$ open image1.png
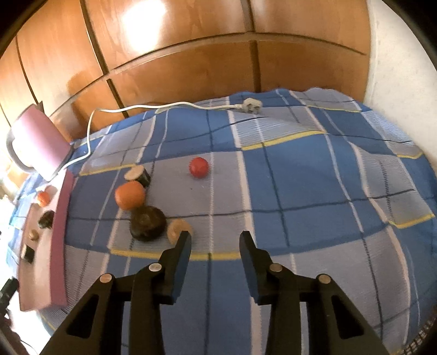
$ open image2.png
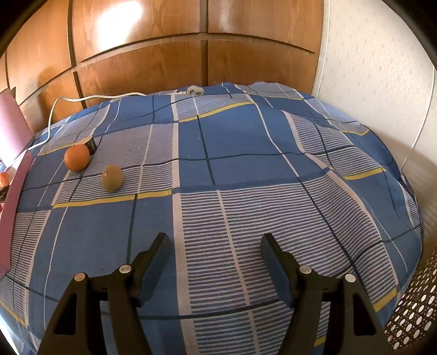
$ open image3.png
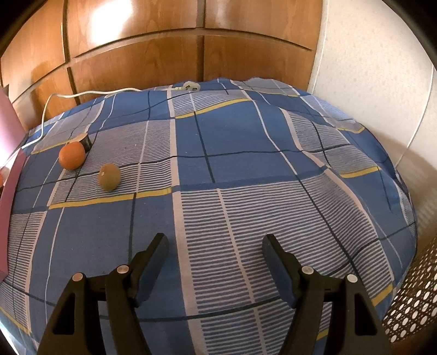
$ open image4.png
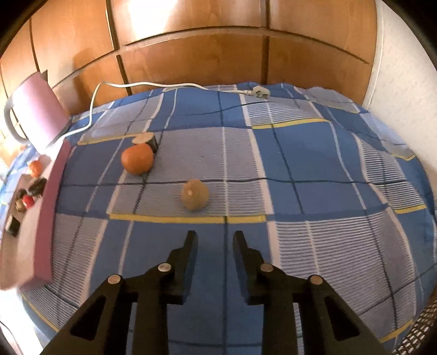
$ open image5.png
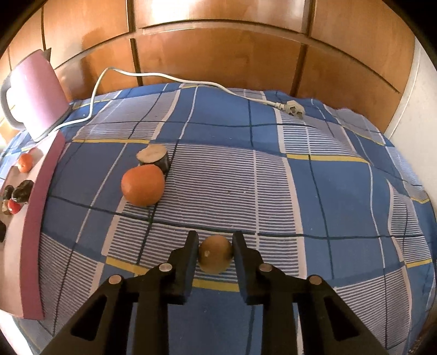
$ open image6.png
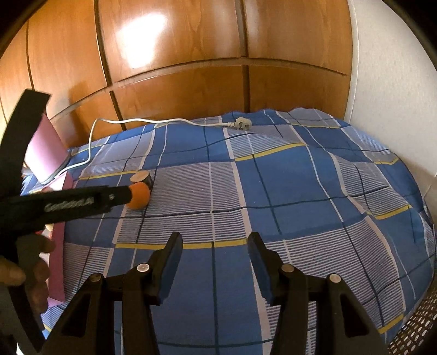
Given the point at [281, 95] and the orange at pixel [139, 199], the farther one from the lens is the point at [281, 95].
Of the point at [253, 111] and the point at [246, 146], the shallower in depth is the point at [246, 146].
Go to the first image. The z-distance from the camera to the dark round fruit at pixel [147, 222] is 16.7 centimeters.
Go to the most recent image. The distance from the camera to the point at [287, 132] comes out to 34.5 centimeters.
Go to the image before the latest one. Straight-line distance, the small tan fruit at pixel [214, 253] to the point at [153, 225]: 6.6 centimeters.
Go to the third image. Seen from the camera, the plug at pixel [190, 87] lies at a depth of 30.4 centimeters.
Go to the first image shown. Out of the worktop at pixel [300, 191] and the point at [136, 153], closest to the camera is the worktop at pixel [300, 191].
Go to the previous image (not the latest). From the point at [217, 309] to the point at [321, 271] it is 9.5 centimeters.
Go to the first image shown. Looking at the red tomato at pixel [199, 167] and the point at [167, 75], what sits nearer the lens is the red tomato at pixel [199, 167].
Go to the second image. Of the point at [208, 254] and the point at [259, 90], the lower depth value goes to the point at [208, 254].
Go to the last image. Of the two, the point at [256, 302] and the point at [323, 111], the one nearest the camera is the point at [256, 302].
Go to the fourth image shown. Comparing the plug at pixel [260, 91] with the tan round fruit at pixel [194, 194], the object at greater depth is the plug.
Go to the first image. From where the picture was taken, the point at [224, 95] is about 39.2 centimeters away.
